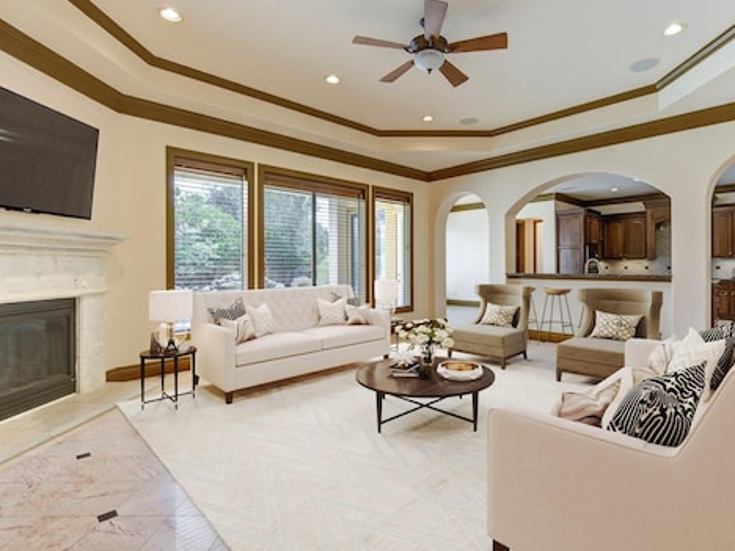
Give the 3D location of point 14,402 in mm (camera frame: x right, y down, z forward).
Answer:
(-2743, 989, 3546)

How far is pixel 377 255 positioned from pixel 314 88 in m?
2.96

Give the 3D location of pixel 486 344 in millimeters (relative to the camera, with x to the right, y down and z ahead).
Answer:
(1421, 807, 4813)

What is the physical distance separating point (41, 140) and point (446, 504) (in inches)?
160

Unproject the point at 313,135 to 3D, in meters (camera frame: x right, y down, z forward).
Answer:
(-0.70, -1.89, 5.58)

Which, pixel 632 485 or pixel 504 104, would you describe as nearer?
pixel 632 485

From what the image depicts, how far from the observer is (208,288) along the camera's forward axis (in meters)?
5.14

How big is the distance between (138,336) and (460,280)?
26.7 ft

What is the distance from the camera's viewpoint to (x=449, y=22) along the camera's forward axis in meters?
3.31

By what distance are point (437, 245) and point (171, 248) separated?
14.7 feet

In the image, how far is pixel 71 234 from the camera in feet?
12.5

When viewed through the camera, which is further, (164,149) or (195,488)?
(164,149)

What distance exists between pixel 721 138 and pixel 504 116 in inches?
96.9

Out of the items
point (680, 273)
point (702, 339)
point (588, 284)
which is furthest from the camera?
point (588, 284)

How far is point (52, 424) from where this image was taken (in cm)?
340

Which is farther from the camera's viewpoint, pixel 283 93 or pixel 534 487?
pixel 283 93

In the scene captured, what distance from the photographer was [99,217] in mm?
4321

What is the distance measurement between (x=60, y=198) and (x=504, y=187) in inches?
219

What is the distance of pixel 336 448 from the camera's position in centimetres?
292

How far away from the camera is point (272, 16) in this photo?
3335 mm

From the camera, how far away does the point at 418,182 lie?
744cm

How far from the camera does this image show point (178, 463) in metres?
2.80

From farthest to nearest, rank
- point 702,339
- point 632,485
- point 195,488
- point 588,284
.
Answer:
point 588,284 → point 195,488 → point 702,339 → point 632,485
